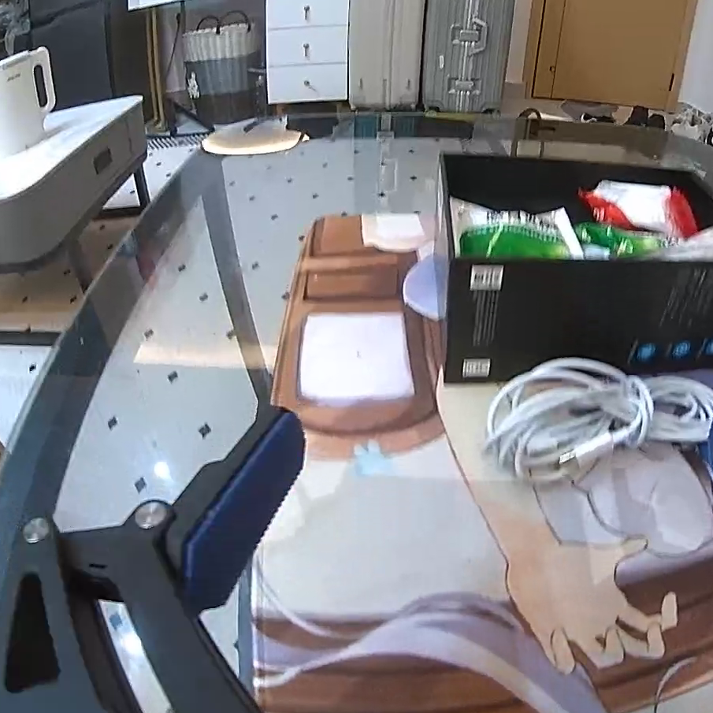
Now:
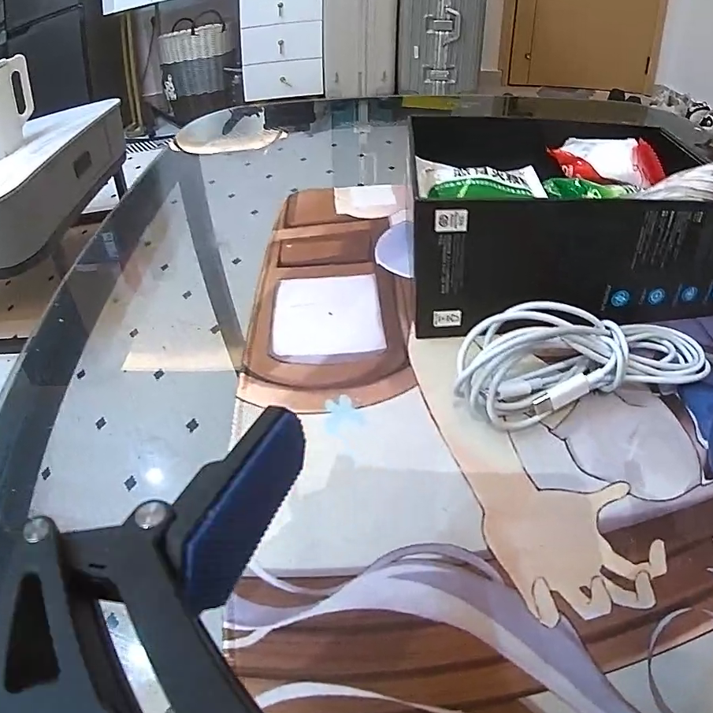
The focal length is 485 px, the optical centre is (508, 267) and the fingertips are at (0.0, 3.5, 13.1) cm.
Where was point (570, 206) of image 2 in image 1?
[604, 267]
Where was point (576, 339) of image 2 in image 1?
[604, 401]
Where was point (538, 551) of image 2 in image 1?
[558, 602]
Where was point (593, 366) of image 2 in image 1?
[619, 424]
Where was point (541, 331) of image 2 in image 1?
[571, 394]
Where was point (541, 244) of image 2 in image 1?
[572, 298]
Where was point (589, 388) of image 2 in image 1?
[614, 445]
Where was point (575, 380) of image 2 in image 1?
[601, 438]
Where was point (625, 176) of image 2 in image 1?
[656, 225]
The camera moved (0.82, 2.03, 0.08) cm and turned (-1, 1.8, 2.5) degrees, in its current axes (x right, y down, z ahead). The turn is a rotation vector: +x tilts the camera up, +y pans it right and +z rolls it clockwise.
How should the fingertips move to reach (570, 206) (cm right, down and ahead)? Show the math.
Same point in image 1: (604, 267)
Lens distortion: small
Corrected for the turn = (604, 267) rotated by (1, -1.8, -2.5) degrees = (588, 255)
Shift in y = 255 - 206 = 49 px
Pixels from centre = 255 - 267 = -12 px
Depth = (focal length · move down - pixels from centre · move ahead) / shift = (485 · 2.03 - (-12) · 0.08) / 49 = (984.55 - (-0.96)) / 49 = 985.51 / 49 = 20.1 cm
Right of the camera = (x - centre x) · depth / focal length = (570 - 508) · 20.1 / 485 = 2.6 cm
Down from the camera = (y - centre y) · depth / focal length = (206 - 267) · 20.1 / 485 = -2.5 cm
From the fingertips = (right, down, depth) - fingertips = (2.6, -2.5, 20.1) - (0.0, 3.5, 13.1) = (2.6, -6.0, 7.0) cm
Is that point where the fingertips would close? no
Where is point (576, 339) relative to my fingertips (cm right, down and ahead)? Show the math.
Same point in image 1: (604, 401)
Lens distortion: too large to triangulate
Depth by eye ≈ 19.2 cm
Right of the camera = (x - centre x) · depth / focal length = (576 - 508) · 19.2 / 485 = 2.7 cm
Down from the camera = (y - centre y) · depth / focal length = (339 - 267) · 19.2 / 485 = 2.9 cm
From the fingertips = (right, down, depth) - fingertips = (2.7, 2.9, 19.2) - (0.0, 3.5, 13.1) = (2.7, -0.6, 6.1) cm
Is that point where the fingertips would close? no
